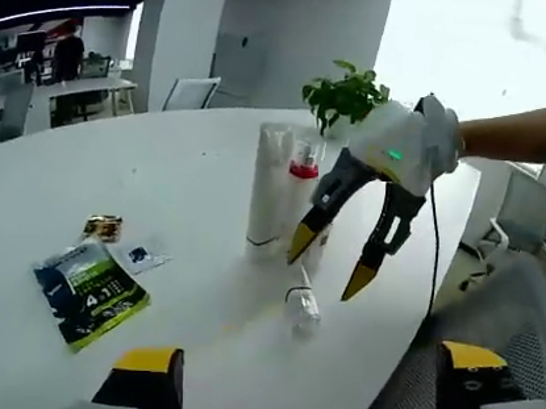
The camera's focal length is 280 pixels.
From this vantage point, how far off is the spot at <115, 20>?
4235 mm
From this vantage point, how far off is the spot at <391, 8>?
2025 mm
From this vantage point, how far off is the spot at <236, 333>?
270 mm
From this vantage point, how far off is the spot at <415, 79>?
2128 mm
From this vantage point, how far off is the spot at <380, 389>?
222 mm
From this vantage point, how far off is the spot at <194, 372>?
219 mm
